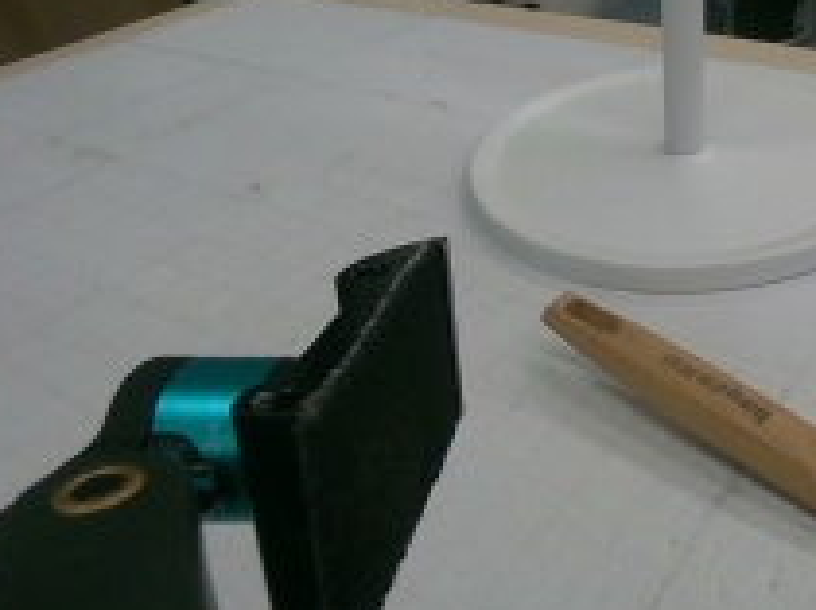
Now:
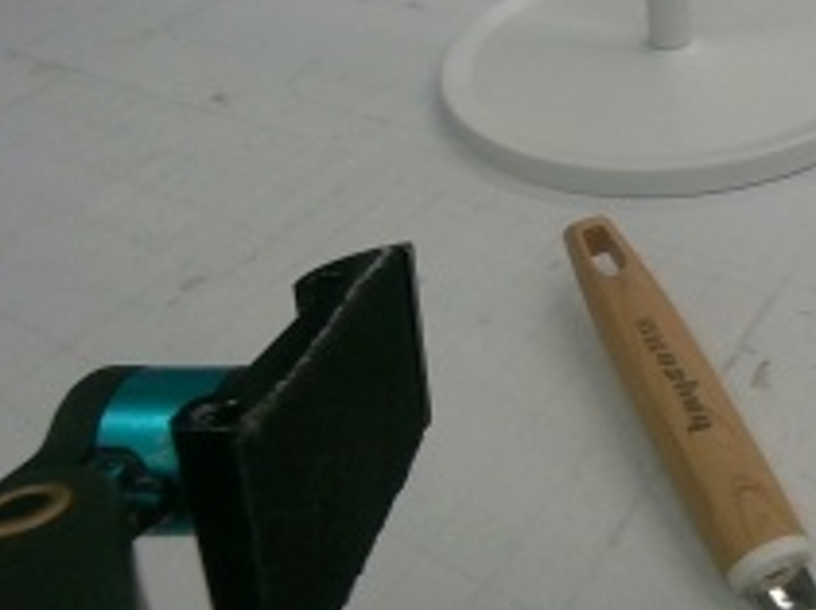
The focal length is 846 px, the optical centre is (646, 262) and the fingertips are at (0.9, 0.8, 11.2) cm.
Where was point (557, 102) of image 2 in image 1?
[582, 201]
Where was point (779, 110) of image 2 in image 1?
[790, 214]
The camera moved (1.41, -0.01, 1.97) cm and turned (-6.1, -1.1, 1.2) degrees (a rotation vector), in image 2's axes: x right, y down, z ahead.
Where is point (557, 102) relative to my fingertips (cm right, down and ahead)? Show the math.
In image 1: (582, 201)
Lens distortion: small
With the camera's turn undone = (582, 201) rotated by (6.1, 1.1, -1.2) degrees = (595, 111)
Parallax in x = 595 - 557 = 38 px
Pixels from centre = 595 - 646 = -51 px
Depth = (focal length * move right - pixels from centre * move ahead) / parallax = (846 * 1.41 - (-51) * 1.97) / 38 = (1192.86 - (-100.47)) / 38 = 1293.33 / 38 = 34.0 cm
Right of the camera = (x - centre x) * depth / focal length = (557 - 646) * 34.0 / 846 = -3.6 cm
Down from the camera = (y - centre y) * depth / focal length = (102 - 262) * 34.0 / 846 = -6.4 cm
From the fingertips = (right, down, depth) - fingertips = (-3.6, -6.4, 34.0) - (0.9, 0.8, 11.2) = (-4.5, -7.2, 22.8) cm
Between the fingers? no
